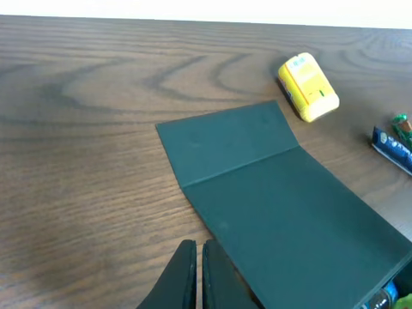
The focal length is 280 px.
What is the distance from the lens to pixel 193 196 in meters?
0.298

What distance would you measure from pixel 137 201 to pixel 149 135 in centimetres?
7.6

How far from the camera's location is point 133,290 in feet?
0.802

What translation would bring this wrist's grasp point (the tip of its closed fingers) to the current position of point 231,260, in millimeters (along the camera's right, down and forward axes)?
(26, 61, 155)

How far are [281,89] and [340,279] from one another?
0.288 metres

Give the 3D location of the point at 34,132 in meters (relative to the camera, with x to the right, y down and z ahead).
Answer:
(-0.162, -0.021, 0.257)

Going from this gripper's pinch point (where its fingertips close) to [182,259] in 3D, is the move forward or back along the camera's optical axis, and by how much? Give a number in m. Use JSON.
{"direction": "back", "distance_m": 0.018}

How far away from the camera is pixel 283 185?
33.5cm

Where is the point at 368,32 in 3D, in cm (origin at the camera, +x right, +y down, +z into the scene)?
(39.2, -29.5, 67.7)

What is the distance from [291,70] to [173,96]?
18.7cm

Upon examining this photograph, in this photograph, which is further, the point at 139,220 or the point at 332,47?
the point at 332,47

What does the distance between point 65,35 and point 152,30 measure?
11.2 cm

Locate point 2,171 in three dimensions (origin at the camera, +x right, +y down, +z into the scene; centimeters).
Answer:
(-17.6, 1.4, 23.4)

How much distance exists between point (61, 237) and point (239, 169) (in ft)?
0.663

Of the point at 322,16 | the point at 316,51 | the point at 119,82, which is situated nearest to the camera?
the point at 119,82

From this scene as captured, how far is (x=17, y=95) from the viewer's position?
0.263 m

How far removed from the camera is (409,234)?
0.447 meters

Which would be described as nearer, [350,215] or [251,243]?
[251,243]

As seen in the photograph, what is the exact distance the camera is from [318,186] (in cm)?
34.6

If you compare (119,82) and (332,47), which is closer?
(119,82)

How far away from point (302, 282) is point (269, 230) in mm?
56

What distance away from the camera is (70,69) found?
299 millimetres

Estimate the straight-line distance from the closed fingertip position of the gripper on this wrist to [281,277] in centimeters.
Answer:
17.8

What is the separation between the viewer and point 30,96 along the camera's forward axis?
26.9cm

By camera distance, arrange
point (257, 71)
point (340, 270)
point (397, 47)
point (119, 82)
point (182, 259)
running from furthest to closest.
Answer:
point (397, 47), point (257, 71), point (119, 82), point (340, 270), point (182, 259)

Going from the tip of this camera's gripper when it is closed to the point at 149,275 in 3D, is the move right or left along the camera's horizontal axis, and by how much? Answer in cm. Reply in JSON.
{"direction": "left", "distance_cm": 4.9}

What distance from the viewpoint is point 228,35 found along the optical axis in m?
0.439
